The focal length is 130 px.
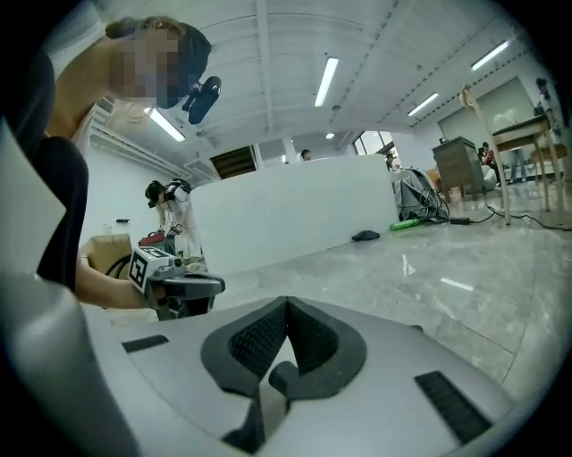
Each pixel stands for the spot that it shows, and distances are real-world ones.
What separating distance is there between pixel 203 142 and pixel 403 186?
3935 millimetres

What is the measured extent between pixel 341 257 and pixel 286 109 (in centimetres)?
362.9

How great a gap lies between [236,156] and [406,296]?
15.701 ft

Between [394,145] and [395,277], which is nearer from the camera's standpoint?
[395,277]

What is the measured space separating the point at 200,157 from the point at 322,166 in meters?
3.98

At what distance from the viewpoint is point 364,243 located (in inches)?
28.80

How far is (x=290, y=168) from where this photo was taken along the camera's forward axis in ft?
2.54

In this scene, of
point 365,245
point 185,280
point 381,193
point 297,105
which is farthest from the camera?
point 297,105

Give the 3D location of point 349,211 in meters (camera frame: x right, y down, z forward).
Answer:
(0.399, -0.121, 0.820)

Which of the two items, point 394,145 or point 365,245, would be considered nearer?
point 365,245

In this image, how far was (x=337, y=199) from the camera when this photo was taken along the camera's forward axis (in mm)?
809

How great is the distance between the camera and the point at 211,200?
750 mm

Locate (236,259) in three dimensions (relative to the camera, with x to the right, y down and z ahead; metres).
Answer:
(-0.310, 0.178, 0.778)

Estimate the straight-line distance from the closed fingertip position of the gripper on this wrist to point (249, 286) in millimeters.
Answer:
489

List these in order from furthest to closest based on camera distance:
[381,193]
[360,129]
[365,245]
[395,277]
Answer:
1. [360,129]
2. [381,193]
3. [365,245]
4. [395,277]

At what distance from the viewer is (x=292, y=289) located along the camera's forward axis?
1.429 feet

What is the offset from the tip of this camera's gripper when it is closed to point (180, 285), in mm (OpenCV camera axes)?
(-175, 42, 80)

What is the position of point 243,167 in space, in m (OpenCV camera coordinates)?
(-1.478, -2.094, 4.167)

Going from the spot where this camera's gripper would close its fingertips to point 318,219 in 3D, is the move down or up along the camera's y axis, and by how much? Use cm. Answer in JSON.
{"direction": "up", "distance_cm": 11.8}

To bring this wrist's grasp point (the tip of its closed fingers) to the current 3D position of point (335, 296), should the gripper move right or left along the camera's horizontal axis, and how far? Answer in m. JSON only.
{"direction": "right", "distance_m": 0.136}

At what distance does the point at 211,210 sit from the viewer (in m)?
0.75

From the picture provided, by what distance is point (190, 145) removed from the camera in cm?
281.8

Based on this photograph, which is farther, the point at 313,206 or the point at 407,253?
the point at 313,206

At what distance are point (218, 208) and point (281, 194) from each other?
1.283ft

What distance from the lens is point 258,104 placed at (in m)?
2.32

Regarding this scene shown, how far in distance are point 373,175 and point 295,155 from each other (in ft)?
9.82

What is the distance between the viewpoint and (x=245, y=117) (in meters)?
2.48
